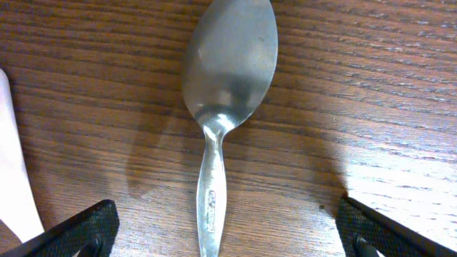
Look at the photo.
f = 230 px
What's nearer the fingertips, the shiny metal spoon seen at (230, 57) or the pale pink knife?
The shiny metal spoon

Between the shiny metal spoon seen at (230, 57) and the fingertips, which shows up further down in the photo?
The fingertips

